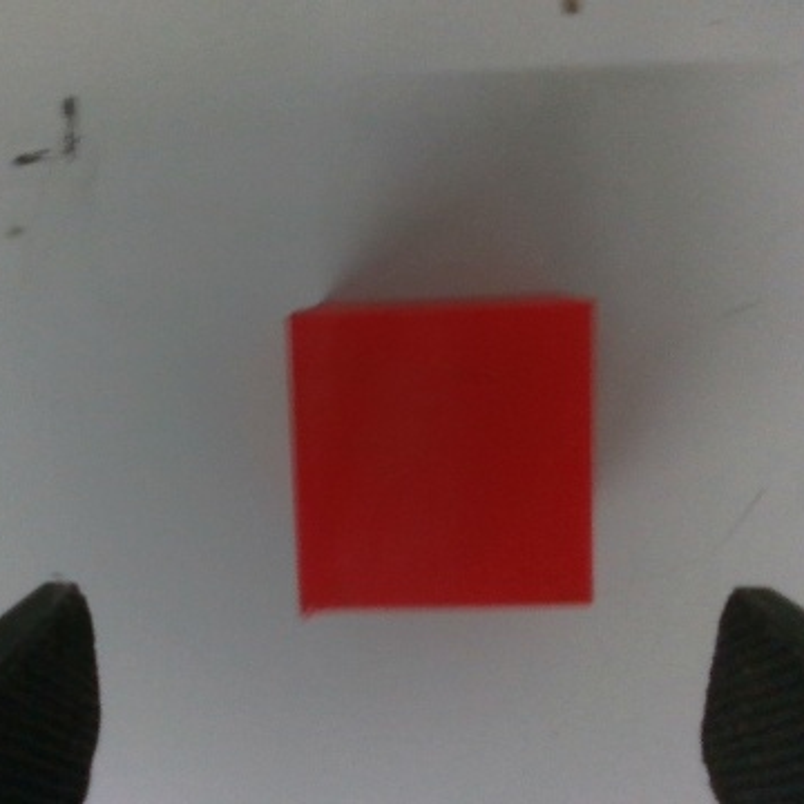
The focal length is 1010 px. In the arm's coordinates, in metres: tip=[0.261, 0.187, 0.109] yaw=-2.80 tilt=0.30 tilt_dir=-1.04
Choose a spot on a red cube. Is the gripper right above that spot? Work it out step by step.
Red cube: pixel (447, 456)
Going straight down, the gripper lands at: (393, 580)
Offset right in the picture ≈ 0.010 m
Offset up in the picture ≈ 0.021 m
Picture right, in the arm's axes = (cos(yaw), sin(yaw)) = (cos(-2.80), sin(-2.80)) = (-0.942, -0.335)
Picture up, in the arm's axes = (-sin(yaw), cos(yaw)) = (0.335, -0.942)
Move = offset right · picture right + offset up · picture up = 0.010 · (-0.942, -0.335) + 0.021 · (0.335, -0.942) = (-0.002, -0.023) m
New position = tip + move = (0.261, 0.187) + (-0.002, -0.023) = (0.259, 0.164) m
Length of the move = √((-0.002)² + (-0.023)²) = 0.023 m
Lined up (within 0.02 m)? 0.023 ≥ 0.02, so no
